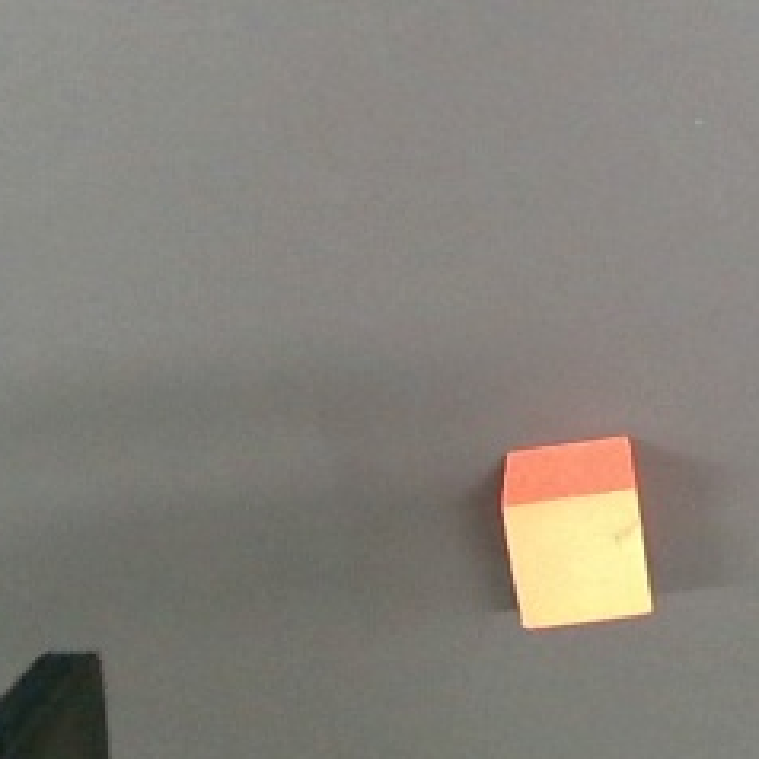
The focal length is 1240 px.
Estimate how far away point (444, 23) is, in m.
0.553
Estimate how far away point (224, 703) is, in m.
0.644
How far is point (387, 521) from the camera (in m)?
0.615
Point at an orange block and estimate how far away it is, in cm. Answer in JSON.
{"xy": [578, 540], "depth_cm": 55.2}
